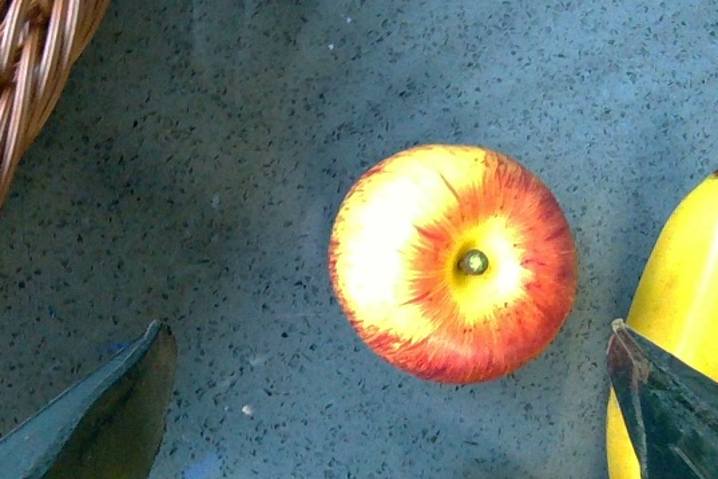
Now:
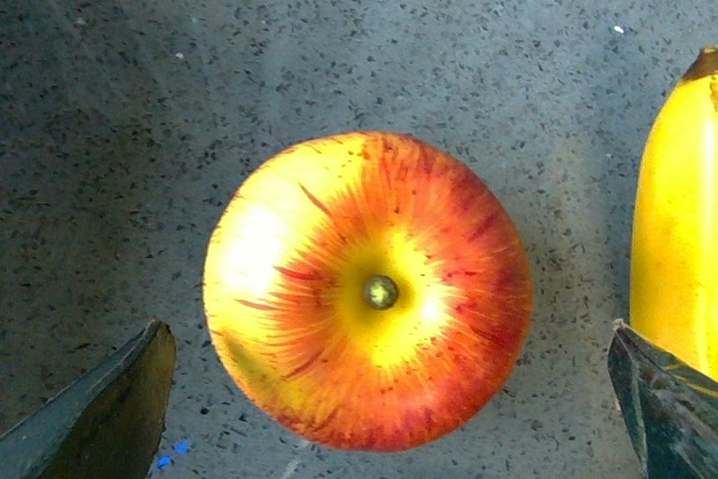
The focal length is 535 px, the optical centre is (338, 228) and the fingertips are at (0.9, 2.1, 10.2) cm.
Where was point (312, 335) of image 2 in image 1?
[426, 278]
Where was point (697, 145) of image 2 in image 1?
[712, 226]
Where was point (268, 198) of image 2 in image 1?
[413, 177]
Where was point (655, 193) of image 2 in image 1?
[668, 254]
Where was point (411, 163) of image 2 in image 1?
[515, 177]
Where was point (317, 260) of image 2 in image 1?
[443, 227]
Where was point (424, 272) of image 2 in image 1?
[509, 255]
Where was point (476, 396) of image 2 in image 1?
[525, 352]
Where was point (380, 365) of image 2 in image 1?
[465, 313]
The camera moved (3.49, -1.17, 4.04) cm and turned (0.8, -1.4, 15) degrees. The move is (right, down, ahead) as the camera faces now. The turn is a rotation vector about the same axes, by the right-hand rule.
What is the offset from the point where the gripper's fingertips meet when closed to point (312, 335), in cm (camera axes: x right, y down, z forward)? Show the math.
In image 1: (426, 278)
Lens distortion: small
Without the rotation = (426, 278) rotated by (-0.8, 1.4, -15) degrees = (450, 259)
Shift in x = 450 - 312 = 138 px
Pixels from centre = 450 - 338 = 112 px
Depth = (focal length × move right - pixels from centre × move ahead) / shift = (535 × 3.49 - 112 × 4.04) / 138 = (1867.15 - 452.48) / 138 = 1414.67 / 138 = 10.3 cm
Right of the camera = (x - centre x) × depth / focal length = (312 - 338) × 10.3 / 535 = -0.5 cm
Down from the camera = (y - centre y) × depth / focal length = (335 - 228) × 10.3 / 535 = 2.1 cm
Offset = (right, down, depth) - fingertips = (-0.5, 2.1, 10.3) - (0.9, 2.1, 10.2) = (-1.4, 0.0, 0.1) cm
Between the fingers? yes
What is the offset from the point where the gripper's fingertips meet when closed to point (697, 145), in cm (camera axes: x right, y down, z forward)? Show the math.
In image 1: (712, 226)
Lens distortion: small
Without the rotation = (712, 226) rotated by (-0.8, 1.4, -15) degrees = (719, 133)
Shift in x = 719 - 697 = 22 px
Pixels from centre = 719 - 338 = 381 px
Depth = (focal length × move right - pixels from centre × move ahead) / shift = (535 × 3.49 - 381 × 4.04) / 22 = (1867.15 - 1539.24) / 22 = 327.91 / 22 = 14.9 cm
Right of the camera ≈ 10.1 cm
Down from the camera ≈ -2.4 cm
Offset = (right, down, depth) - fingertips = (10.1, -2.4, 14.9) - (0.9, 2.1, 10.2) = (9.2, -4.5, 4.7) cm
Between the fingers? no
